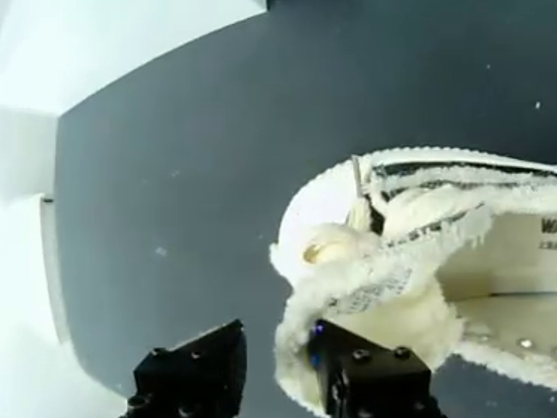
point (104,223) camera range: 0.330 meters
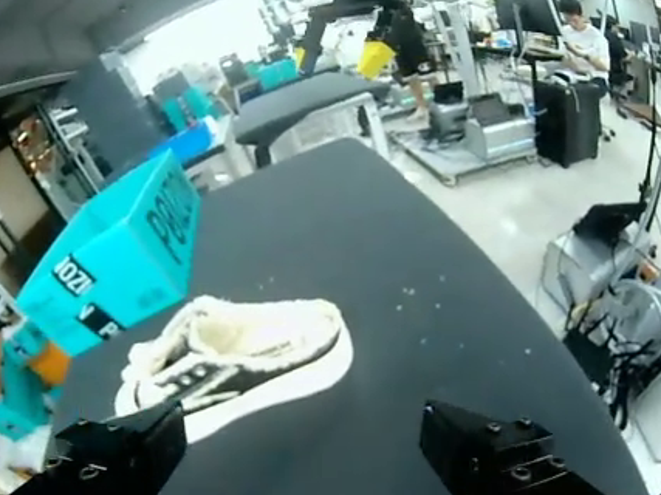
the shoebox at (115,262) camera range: 0.386 meters
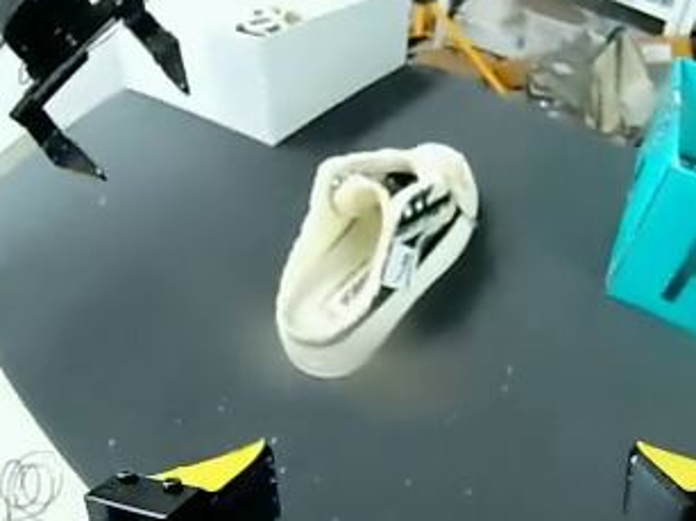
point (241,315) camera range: 0.403 meters
